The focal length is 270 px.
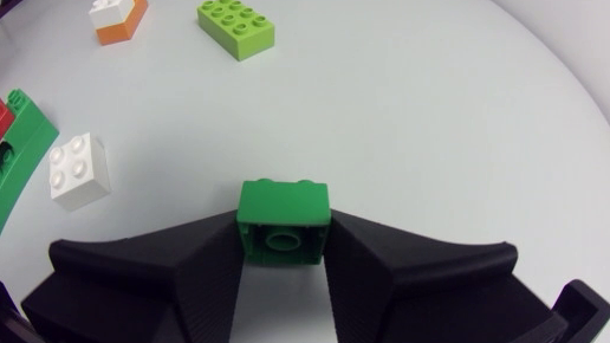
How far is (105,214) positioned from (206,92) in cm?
9.6

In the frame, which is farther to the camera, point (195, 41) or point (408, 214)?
point (195, 41)

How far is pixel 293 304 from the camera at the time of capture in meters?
0.11

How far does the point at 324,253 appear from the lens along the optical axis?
0.10 meters

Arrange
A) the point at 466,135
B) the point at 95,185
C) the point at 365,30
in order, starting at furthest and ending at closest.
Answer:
the point at 365,30
the point at 466,135
the point at 95,185

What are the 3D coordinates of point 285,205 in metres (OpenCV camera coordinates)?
(-0.007, 0.012, 0.094)

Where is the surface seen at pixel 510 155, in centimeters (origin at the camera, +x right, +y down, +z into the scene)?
(15.9, -0.7, 16.4)

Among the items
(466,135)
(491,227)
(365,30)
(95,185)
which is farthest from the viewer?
(365,30)

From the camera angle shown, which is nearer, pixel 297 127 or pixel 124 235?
pixel 124 235

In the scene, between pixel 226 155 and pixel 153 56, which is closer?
pixel 226 155

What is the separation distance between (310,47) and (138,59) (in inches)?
5.26

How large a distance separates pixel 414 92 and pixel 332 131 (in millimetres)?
75

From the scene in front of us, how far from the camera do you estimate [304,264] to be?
11.0 centimetres

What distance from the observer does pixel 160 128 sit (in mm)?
140

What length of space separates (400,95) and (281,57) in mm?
87

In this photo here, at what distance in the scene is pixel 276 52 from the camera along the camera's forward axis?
0.18 metres

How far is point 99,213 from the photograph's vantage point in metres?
0.11

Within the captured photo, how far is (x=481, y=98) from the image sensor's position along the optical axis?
18.7cm

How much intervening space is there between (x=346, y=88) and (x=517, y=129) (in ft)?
0.52

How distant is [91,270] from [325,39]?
0.679ft

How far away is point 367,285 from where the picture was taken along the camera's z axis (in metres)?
0.05

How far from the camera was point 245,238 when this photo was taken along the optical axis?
9.5 cm

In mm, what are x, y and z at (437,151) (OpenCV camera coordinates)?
(84, -11, 155)
